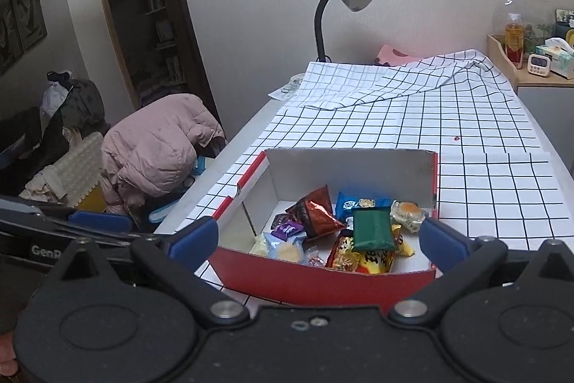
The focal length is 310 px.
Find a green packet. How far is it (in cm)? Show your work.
Location: (371, 234)
Edges: (353, 229), (391, 228)
Size in pixels = sqrt((391 - 353)^2 + (229 - 228)^2) = 38 px
Real size ≈ 4.6 cm
Distance = focal length * real size / size in pixels = 310 * 4.6 / 38 = 37.5 cm
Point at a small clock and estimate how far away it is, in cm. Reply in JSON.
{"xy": [539, 64], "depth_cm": 78.5}
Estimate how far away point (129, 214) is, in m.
1.134
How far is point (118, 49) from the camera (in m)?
1.858
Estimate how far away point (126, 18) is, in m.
2.681
